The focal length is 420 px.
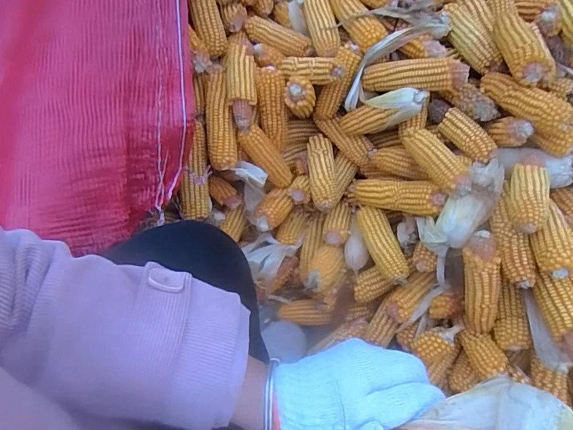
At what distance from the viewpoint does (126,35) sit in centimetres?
56.7

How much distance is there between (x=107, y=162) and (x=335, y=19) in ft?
1.339

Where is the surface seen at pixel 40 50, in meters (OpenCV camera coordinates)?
(-0.325, -0.219, 0.585)

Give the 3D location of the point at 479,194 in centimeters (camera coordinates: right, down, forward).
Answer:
(25.9, -2.8, 54.6)

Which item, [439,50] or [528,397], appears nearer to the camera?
[528,397]

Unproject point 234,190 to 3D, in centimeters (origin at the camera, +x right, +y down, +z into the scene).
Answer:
(-9.0, -4.3, 74.1)

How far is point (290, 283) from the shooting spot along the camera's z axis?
30.77 inches

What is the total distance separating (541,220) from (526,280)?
0.253 feet

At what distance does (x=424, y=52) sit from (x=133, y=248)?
0.496m

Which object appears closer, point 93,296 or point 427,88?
point 93,296

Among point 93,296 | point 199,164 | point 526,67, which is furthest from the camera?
point 199,164

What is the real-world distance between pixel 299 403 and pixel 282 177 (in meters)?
0.474

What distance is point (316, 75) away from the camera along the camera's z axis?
2.062ft

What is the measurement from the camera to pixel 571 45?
569 mm

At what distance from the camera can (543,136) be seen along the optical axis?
0.557 m

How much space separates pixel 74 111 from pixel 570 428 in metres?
0.569

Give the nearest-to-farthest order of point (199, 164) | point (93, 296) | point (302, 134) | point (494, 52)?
point (93, 296) → point (494, 52) → point (199, 164) → point (302, 134)

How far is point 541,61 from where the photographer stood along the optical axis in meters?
0.518

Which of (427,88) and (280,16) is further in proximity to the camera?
(280,16)

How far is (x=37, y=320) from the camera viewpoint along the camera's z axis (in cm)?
26.8

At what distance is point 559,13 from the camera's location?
0.592 m

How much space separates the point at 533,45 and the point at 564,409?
46.8cm

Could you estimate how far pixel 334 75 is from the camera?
0.613 metres
